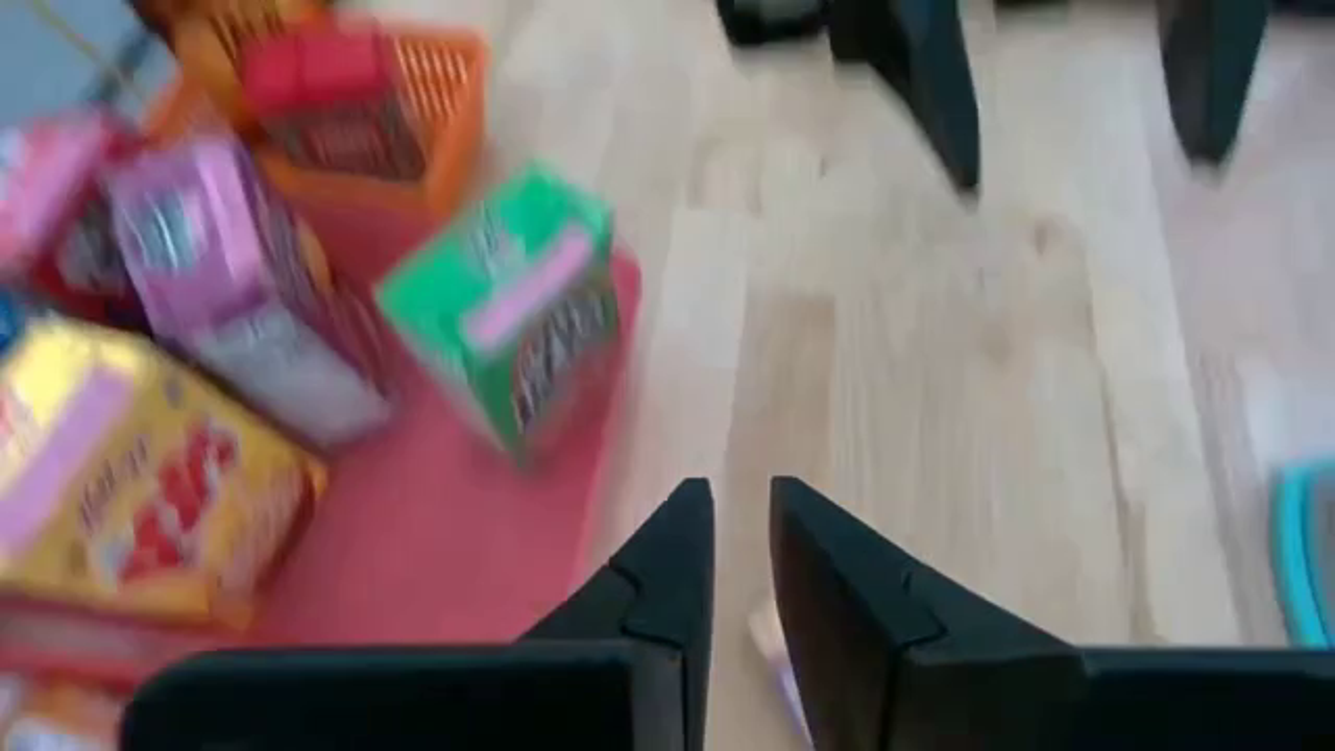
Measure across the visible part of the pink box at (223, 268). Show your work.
Real span: about 13.5 cm
Endpoints: (132, 162), (364, 433)
Span in the image = sqrt((364 - 132)^2 + (433 - 162)^2) = 357 px
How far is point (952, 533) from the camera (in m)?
0.312
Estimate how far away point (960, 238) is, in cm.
38.1
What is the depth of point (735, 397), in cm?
33.7
